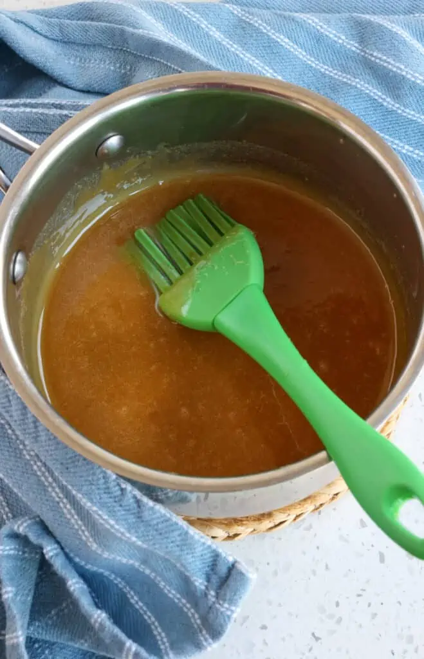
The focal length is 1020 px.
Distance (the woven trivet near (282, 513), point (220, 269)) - 0.115 meters.
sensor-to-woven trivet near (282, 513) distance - 0.453 meters.
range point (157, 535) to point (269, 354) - 0.091 meters.
